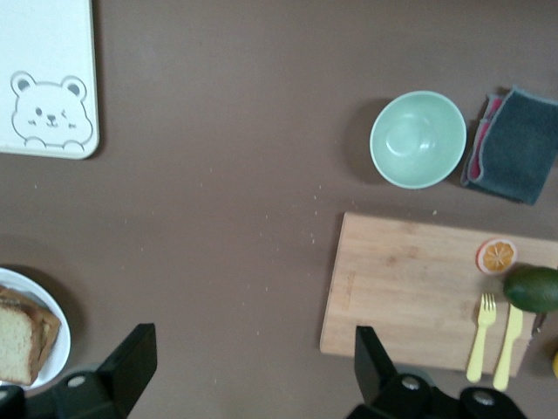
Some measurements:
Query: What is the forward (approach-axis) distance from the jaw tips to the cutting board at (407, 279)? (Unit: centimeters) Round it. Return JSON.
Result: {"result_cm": 34}
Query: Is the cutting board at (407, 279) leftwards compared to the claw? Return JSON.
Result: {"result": false}
